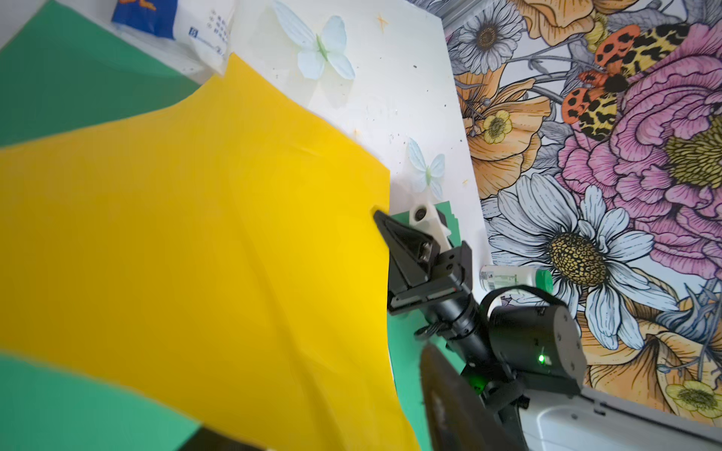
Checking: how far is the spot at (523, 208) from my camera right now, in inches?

approximately 21.2 in

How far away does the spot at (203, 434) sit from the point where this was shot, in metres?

approximately 0.079 m

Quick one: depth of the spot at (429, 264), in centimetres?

approximately 25.9 cm

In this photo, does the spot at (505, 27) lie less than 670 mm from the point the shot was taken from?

yep

